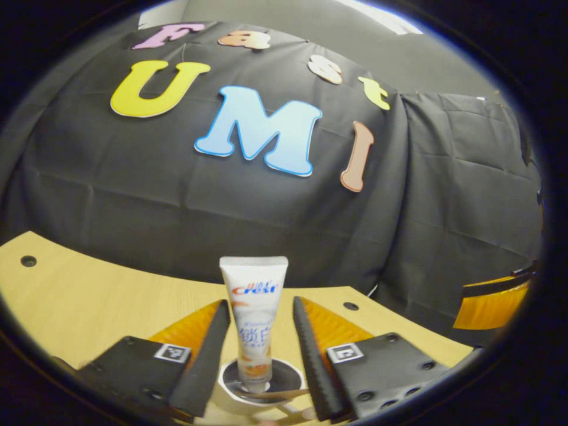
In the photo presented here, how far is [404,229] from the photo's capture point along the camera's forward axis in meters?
0.908

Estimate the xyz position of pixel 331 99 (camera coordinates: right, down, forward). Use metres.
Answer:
(0.255, -0.643, 0.774)

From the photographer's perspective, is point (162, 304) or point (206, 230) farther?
point (206, 230)

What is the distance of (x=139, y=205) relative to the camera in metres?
0.490

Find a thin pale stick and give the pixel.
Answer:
[282,394]

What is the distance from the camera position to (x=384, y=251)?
970mm

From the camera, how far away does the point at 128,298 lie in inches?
10.16

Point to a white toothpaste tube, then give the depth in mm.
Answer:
(252, 313), 100 mm

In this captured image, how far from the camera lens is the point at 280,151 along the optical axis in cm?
68.2

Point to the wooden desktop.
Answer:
(86,302)

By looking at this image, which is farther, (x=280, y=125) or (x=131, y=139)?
(x=280, y=125)

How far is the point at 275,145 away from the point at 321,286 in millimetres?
727

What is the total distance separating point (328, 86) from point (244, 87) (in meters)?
0.465

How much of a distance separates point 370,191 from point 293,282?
623 millimetres

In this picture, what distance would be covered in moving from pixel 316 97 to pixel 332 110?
10.4cm

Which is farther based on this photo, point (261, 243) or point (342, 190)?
point (342, 190)

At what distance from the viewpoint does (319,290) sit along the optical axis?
63.3 centimetres

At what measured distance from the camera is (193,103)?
53.1 cm

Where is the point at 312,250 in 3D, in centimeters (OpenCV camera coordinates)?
(12.0, 17.8, 77.6)

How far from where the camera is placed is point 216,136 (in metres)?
0.589
